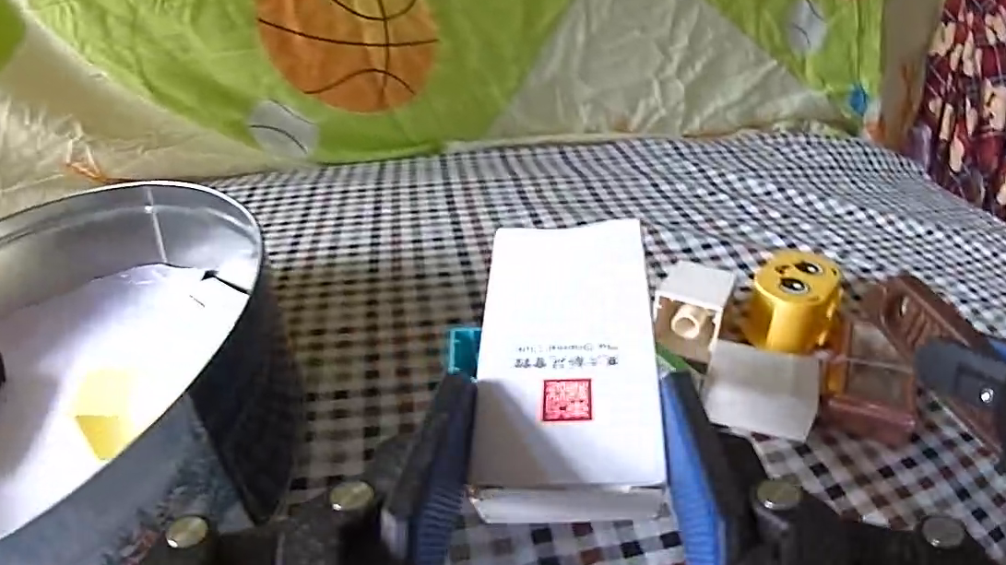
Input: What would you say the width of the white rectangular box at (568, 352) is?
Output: about 41 millimeters
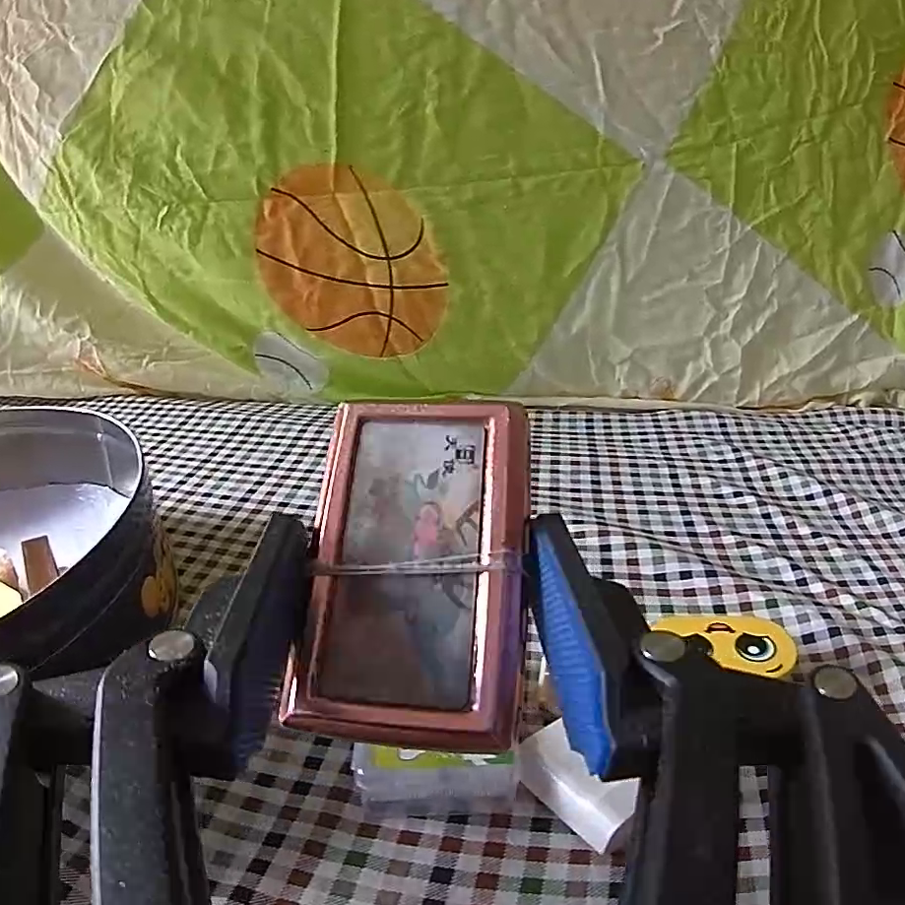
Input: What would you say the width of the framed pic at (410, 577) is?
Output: about 39 millimeters
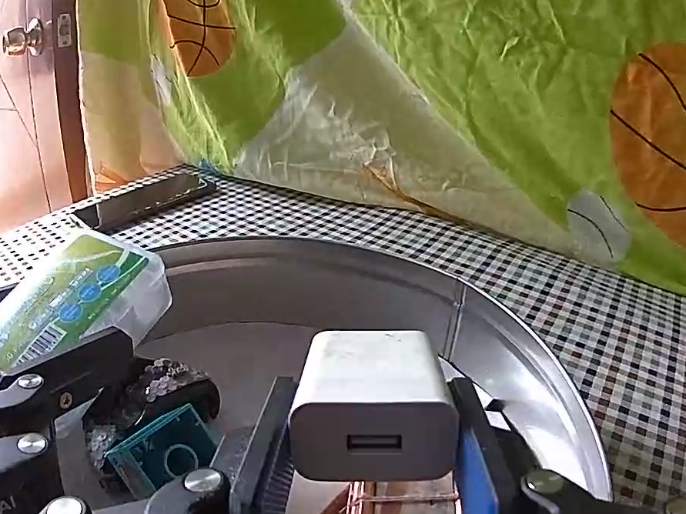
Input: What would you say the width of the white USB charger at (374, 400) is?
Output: about 35 millimeters
